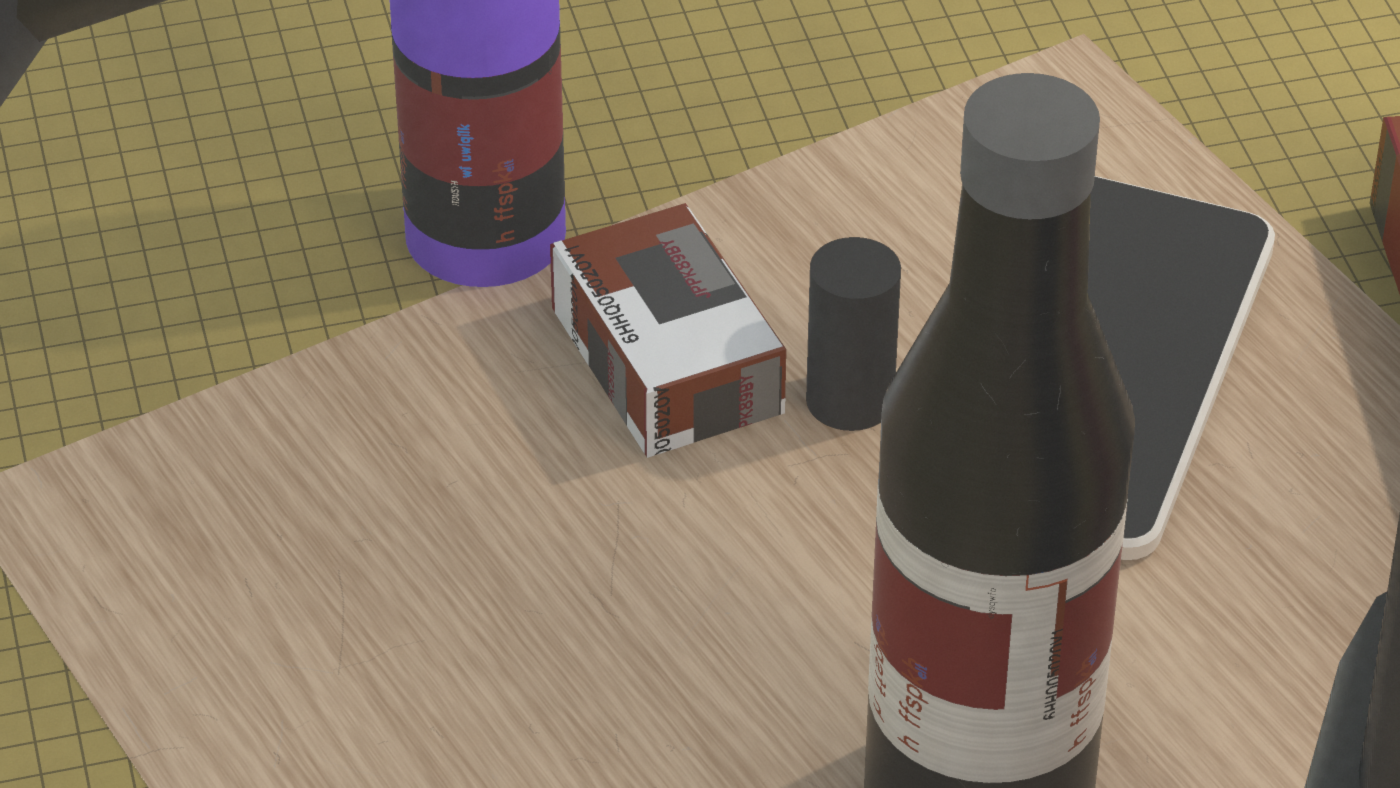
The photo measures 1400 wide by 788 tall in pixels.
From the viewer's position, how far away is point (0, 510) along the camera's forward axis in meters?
1.106

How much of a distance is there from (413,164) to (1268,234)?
255 mm

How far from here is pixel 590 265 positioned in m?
1.140

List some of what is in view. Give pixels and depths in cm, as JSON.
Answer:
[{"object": "cylinder", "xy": [852, 331], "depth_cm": 110.2}]

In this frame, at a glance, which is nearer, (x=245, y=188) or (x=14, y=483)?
(x=14, y=483)

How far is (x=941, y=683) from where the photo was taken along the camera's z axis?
37.92 inches

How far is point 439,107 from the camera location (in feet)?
3.698

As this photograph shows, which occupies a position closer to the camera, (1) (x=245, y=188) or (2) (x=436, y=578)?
(2) (x=436, y=578)

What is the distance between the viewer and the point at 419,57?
1118 millimetres

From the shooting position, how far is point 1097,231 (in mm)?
1179

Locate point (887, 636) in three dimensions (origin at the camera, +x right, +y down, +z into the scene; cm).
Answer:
(4.6, 6.0, 97.1)

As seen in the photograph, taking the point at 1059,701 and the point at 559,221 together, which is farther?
the point at 559,221

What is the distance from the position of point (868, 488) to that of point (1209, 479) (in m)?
0.096

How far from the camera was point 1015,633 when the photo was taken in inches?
37.23

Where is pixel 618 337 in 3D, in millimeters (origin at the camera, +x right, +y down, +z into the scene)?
(-23, -16, 1118)

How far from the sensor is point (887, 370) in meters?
1.119

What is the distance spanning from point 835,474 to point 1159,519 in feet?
0.304

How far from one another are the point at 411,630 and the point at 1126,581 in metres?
0.196
